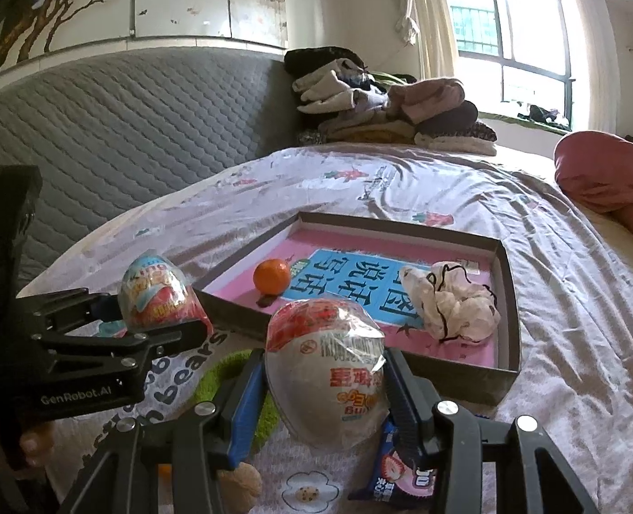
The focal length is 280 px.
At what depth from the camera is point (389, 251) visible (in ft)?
1.15

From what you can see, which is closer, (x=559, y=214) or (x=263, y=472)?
(x=263, y=472)

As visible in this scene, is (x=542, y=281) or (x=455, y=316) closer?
(x=455, y=316)

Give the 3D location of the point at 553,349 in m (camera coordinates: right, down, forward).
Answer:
(0.213, 0.078, 0.173)

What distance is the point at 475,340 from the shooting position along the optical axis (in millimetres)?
182

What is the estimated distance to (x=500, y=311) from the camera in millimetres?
217

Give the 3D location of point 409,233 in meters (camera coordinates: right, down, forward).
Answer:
(0.125, -0.033, 0.361)

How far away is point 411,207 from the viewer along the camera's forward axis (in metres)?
0.48

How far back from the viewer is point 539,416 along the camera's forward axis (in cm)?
12.6

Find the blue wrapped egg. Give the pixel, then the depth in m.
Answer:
(158, 292), 0.145 m

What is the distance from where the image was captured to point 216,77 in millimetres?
905

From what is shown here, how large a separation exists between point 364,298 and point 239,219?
1.033 feet

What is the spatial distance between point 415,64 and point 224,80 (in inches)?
79.87

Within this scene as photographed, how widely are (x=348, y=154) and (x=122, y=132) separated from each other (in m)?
0.72

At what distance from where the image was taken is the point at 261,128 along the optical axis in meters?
1.16

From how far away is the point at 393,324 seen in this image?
233 millimetres

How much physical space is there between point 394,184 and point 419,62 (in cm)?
235.1

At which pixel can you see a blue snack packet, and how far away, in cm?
(394, 474), 10.8 cm

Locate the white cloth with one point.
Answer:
[453, 306]

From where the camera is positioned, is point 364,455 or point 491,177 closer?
point 364,455
